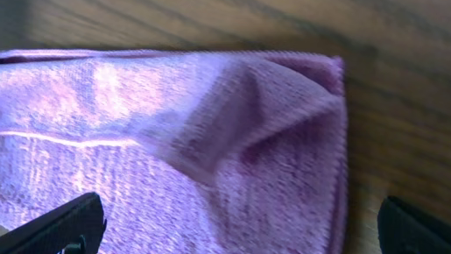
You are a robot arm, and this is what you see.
Query: What's the along-axis gap between the gripper tips and the purple cloth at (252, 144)?
A. 0.6 centimetres
B. 1.7 centimetres
C. 2.7 centimetres
D. 1.0 centimetres
Result: C
Query: Exercise: find the lateral displacement from the fingertips to the purple cloth. (Unit: cm)
Result: right by 0.6 centimetres
